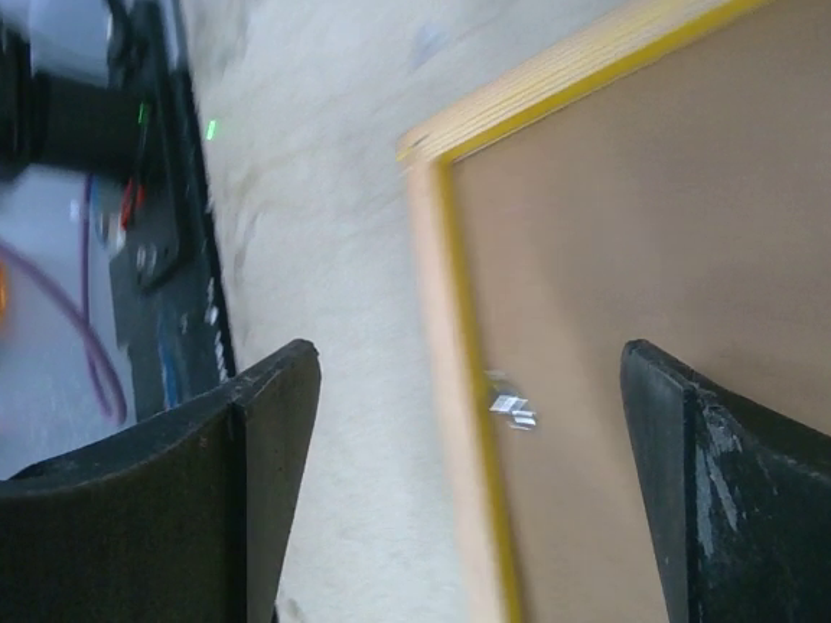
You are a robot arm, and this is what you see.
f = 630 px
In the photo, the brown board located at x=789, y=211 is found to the right of the gripper.
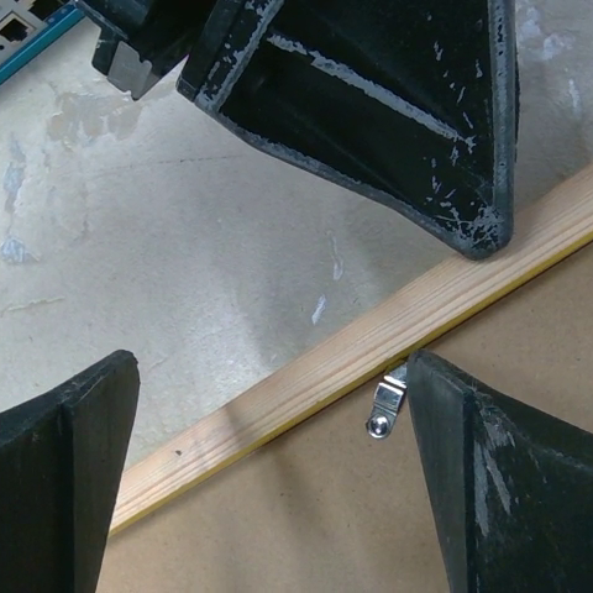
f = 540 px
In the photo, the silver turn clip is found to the right of the gripper.
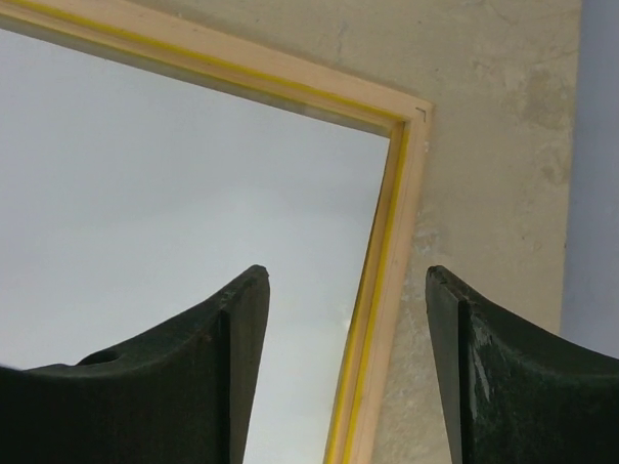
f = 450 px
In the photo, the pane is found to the left of the gripper.
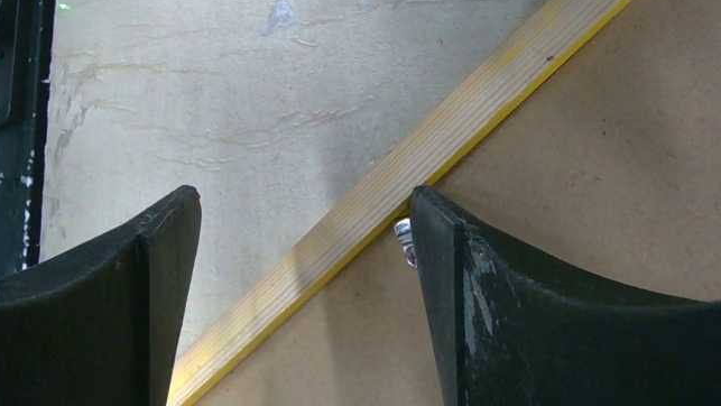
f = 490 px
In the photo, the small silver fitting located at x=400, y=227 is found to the right of the gripper.
